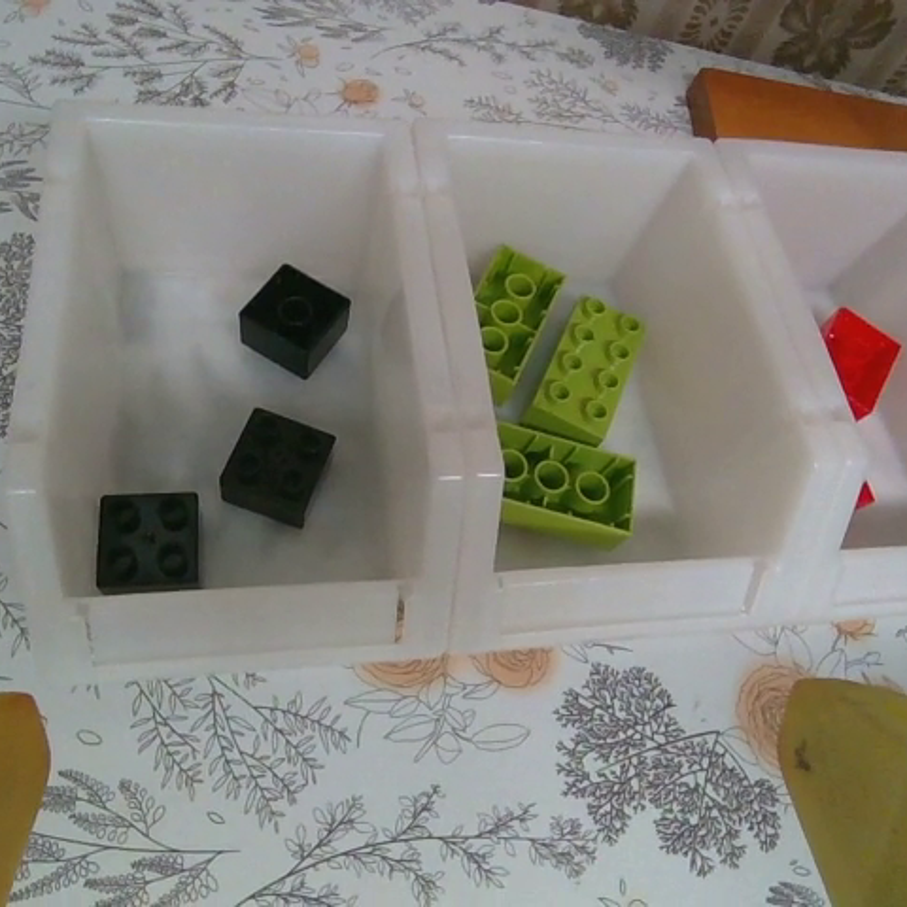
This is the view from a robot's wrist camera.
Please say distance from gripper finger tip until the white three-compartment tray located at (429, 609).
13.0cm
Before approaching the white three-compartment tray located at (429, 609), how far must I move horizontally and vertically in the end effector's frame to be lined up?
0.8cm right / 6.8cm down
